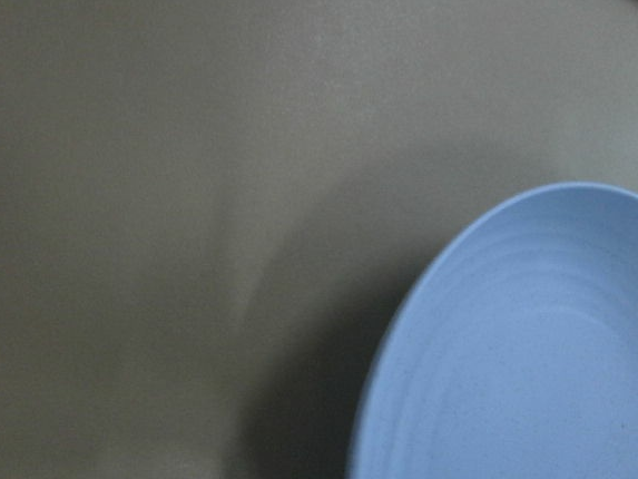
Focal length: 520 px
the spot at (183, 293) camera distance (inches)	6.6
the spot at (258, 271) camera distance (inches)	7.1
the spot at (383, 139) camera distance (inches)	8.1
the spot at (244, 408) camera distance (inches)	6.8
the spot at (126, 154) camera distance (inches)	6.5
the spot at (420, 134) camera distance (inches)	8.4
